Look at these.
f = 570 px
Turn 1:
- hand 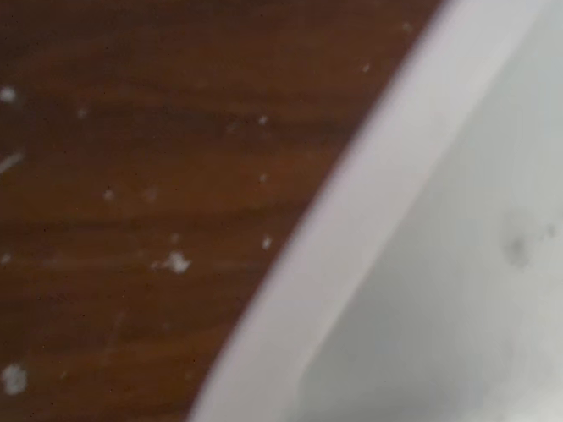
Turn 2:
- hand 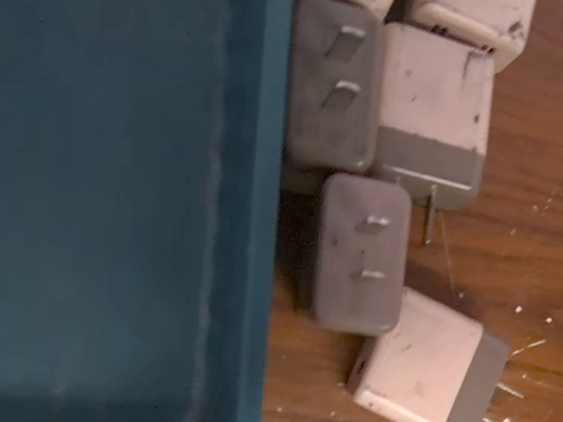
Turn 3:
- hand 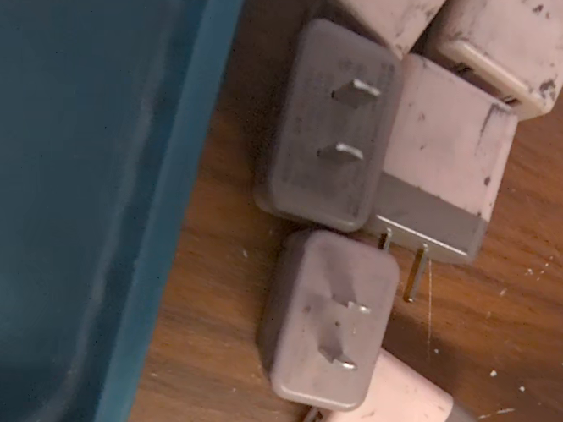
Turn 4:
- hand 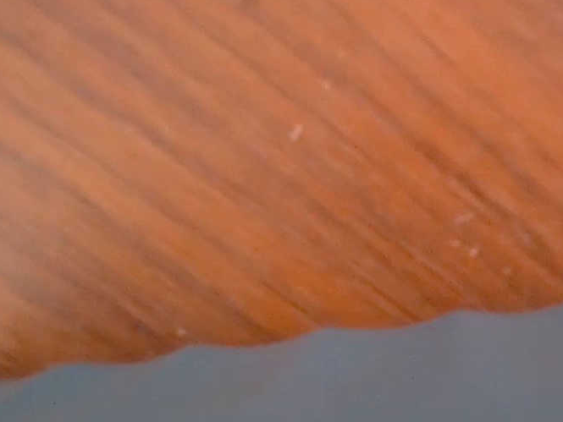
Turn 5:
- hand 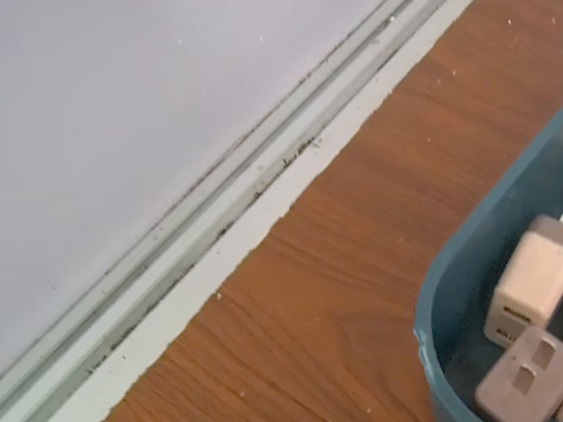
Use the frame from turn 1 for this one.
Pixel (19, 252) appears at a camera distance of 0.103m.
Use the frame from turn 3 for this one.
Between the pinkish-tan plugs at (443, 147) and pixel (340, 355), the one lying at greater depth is the pinkish-tan plugs at (443, 147).
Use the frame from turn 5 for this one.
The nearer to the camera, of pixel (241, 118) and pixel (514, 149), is pixel (514, 149).
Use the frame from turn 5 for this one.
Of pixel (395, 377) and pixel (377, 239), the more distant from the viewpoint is pixel (377, 239).
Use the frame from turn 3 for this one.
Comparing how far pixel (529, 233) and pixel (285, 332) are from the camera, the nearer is pixel (285, 332).
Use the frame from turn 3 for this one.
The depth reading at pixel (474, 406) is 0.196m.
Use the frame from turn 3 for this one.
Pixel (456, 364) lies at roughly 0.194m from the camera.
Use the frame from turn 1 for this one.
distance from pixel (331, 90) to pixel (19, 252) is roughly 0.057m
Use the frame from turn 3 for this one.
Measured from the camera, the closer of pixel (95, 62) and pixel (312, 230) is pixel (312, 230).
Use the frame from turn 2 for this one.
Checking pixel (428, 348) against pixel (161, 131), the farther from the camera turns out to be pixel (161, 131).
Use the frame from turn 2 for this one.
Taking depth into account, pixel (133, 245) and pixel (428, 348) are 0.102m apart.
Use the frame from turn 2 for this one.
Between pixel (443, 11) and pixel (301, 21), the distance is 0.054m.
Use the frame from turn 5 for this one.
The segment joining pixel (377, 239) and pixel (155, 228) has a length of 0.129m.
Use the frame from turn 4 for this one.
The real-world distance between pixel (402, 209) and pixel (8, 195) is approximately 0.049m.
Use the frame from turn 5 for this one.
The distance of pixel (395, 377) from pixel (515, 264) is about 0.072m.
